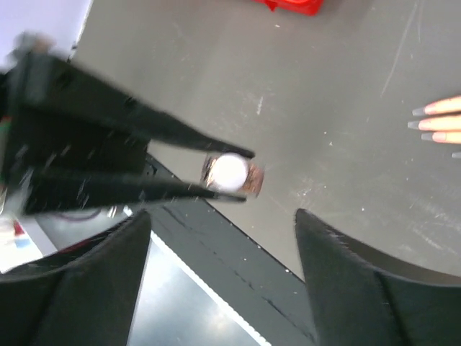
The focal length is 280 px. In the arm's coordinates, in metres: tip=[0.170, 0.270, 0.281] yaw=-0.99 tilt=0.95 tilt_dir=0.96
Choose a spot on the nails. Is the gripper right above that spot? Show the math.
Nails: at (416, 124)
Spot straight below the gripper: (315, 187)
Error right in the picture ~ 0.119 m
Error up in the picture ~ 0.080 m
Picture right, in the arm's axes = (cos(yaw), sin(yaw)) = (cos(-0.99), sin(-0.99)) = (0.549, -0.836)
Picture up, in the arm's axes = (-sin(yaw), cos(yaw)) = (0.836, 0.549)
Move = error right * picture right + error up * picture up = 0.119 * (0.549, -0.836) + 0.080 * (0.836, 0.549) = (0.132, -0.056) m
Goal = tip + move = (0.170, 0.270) + (0.132, -0.056) = (0.302, 0.214) m
Distance to move = sqrt(0.132**2 + (-0.056)**2) = 0.143 m
Lined up (within 0.02 m)? 0.143 >= 0.02, so no
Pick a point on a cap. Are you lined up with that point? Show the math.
Cap: at (230, 171)
Spot straight below the gripper: (315, 187)
Error right in the picture ~ 0.004 m
Error up in the picture ~ 0.022 m
Picture right, in the arm's axes = (cos(yaw), sin(yaw)) = (cos(-0.99), sin(-0.99)) = (0.549, -0.836)
Picture up, in the arm's axes = (-sin(yaw), cos(yaw)) = (0.836, 0.549)
Move = error right * picture right + error up * picture up = 0.004 * (0.549, -0.836) + 0.022 * (0.836, 0.549) = (0.021, 0.009) m
Goal = tip + move = (0.170, 0.270) + (0.021, 0.009) = (0.191, 0.279) m
Distance to move = sqrt(0.021**2 + 0.009**2) = 0.023 m
Lined up (within 0.02 m)? 0.023 >= 0.02, so no
